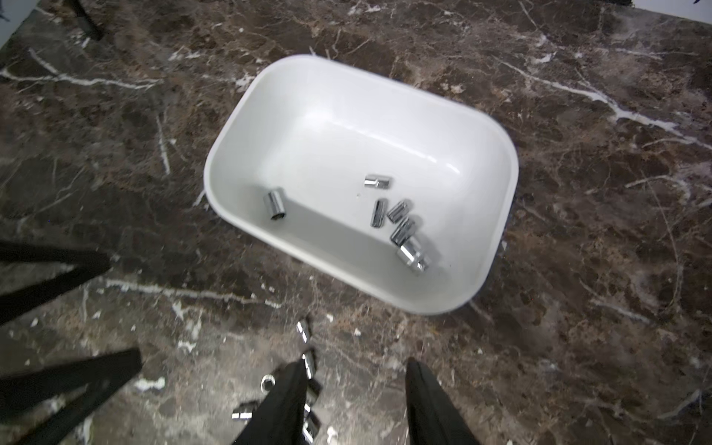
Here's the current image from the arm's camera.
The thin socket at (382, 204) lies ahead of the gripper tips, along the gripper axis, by eighteen centimetres.
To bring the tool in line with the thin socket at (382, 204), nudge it right.
